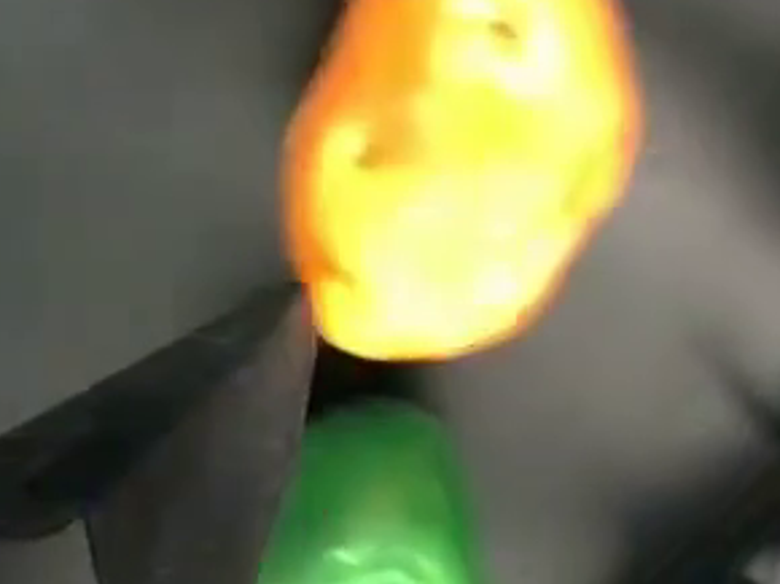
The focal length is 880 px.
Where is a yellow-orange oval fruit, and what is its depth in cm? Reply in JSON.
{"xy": [466, 127], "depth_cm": 16.5}
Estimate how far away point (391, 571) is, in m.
0.186
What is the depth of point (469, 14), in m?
0.161
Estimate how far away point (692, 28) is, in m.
0.219
